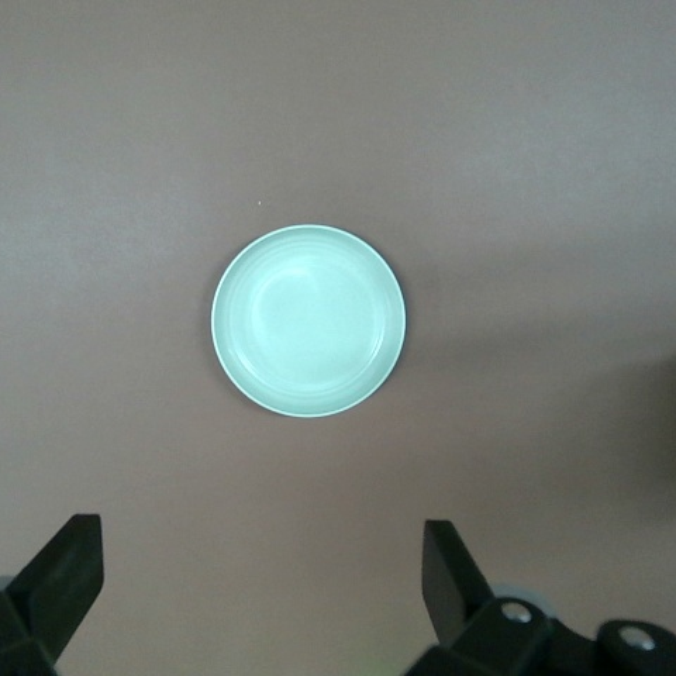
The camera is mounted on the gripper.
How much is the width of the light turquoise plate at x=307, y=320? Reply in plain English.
The span of the light turquoise plate at x=307, y=320 from edge to edge is 18.7 cm.
